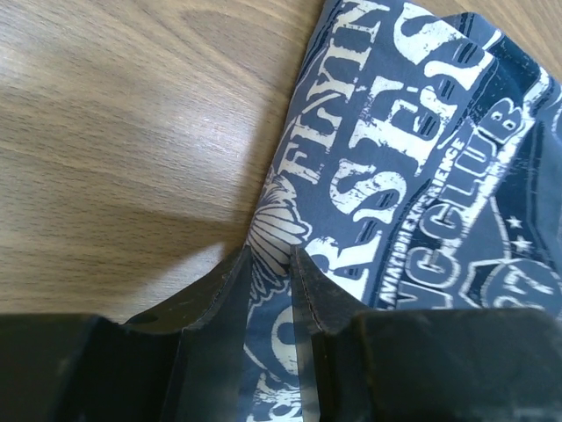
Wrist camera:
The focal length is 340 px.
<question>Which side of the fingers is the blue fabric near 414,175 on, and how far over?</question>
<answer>6.7 centimeters to the right</answer>
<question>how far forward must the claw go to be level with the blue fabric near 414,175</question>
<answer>3.3 centimeters</answer>
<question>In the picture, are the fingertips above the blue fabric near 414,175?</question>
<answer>no</answer>
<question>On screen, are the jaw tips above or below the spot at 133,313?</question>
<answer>above</answer>
